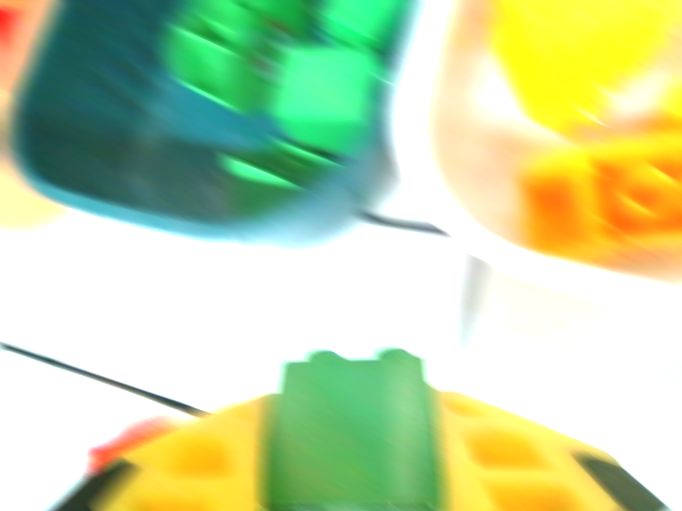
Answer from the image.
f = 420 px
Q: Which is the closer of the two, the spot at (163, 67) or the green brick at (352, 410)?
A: The green brick at (352, 410)
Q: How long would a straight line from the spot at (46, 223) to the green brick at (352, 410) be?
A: ~0.23 metres
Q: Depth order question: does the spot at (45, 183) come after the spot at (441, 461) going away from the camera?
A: Yep
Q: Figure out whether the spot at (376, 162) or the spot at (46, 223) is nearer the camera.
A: The spot at (376, 162)
